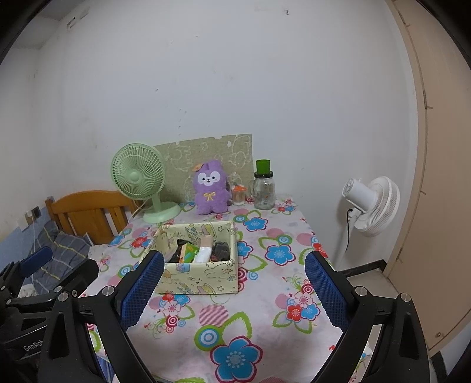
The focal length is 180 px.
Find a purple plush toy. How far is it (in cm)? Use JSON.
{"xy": [211, 196], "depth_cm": 68.5}
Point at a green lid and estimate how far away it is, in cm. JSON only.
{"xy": [262, 165], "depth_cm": 63.5}
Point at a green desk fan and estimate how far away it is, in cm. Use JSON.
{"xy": [138, 169], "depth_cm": 54.8}
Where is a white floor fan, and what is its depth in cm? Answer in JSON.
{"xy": [375, 202], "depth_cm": 60.4}
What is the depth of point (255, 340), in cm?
24.6
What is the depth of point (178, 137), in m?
0.723
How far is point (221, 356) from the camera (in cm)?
22.0
